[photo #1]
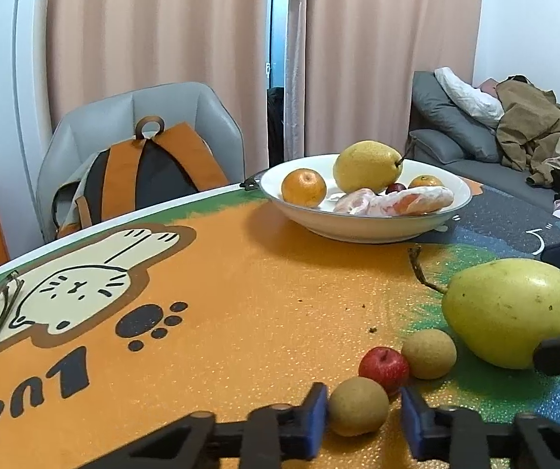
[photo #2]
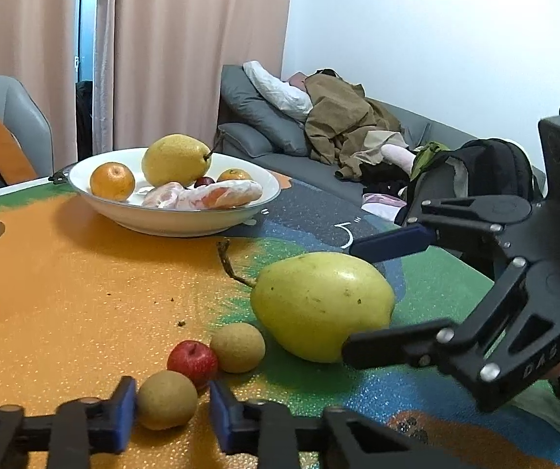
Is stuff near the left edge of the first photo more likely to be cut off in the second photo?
yes
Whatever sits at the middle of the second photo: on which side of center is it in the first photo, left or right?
right
